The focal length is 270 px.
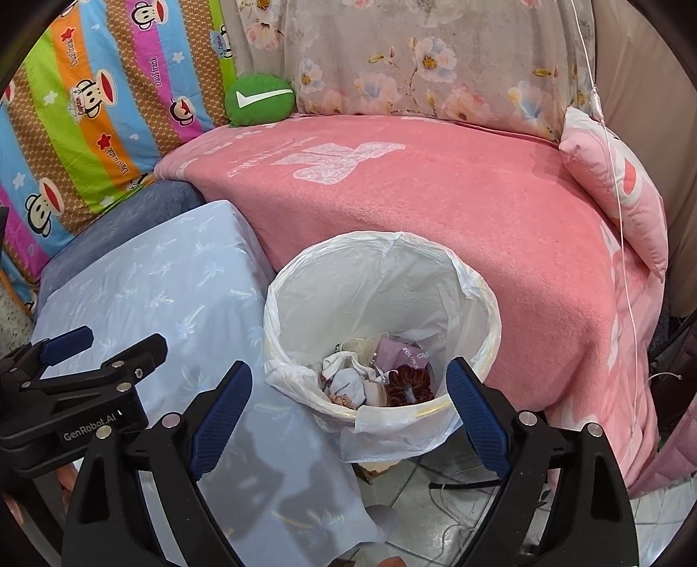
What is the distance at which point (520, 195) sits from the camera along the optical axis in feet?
1.214

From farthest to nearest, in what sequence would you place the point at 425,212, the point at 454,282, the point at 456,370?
the point at 425,212
the point at 454,282
the point at 456,370

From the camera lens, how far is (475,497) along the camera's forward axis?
633 millimetres

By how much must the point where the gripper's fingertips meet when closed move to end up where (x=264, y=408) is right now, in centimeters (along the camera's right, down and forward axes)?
(-7.7, 6.5, 8.7)

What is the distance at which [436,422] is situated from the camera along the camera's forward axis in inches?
8.28

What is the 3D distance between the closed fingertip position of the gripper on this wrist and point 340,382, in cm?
28.1

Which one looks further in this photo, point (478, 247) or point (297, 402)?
point (478, 247)

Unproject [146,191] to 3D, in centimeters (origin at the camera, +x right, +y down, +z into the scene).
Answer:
(-83.0, -41.3, 80.5)

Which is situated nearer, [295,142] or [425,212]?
[425,212]

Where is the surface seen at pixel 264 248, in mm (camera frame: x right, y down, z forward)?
(-198, -103, 593)

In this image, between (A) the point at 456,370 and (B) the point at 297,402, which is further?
(B) the point at 297,402

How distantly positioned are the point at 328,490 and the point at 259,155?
719 millimetres

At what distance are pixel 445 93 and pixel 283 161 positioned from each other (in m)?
0.619

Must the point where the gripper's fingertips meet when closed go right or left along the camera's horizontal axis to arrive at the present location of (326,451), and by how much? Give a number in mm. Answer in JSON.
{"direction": "left", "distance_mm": 21}

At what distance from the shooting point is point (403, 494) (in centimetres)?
68.4

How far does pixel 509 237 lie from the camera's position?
0.298 m

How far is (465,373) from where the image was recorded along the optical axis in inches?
3.70

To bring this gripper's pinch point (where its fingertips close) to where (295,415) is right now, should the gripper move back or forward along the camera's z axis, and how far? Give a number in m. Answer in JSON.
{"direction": "forward", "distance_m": 0.082}

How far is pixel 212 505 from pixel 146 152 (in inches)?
49.36

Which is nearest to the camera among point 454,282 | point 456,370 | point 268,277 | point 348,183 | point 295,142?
point 456,370

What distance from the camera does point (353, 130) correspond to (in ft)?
2.288

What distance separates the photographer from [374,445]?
225 mm

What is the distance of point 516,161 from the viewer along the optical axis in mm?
472

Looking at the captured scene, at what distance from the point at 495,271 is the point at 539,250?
2.95 inches

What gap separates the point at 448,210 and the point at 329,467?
340mm

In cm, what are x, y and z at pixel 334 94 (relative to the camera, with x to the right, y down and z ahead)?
(-6.8, -85.5, 93.5)

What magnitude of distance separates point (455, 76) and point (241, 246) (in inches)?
32.70
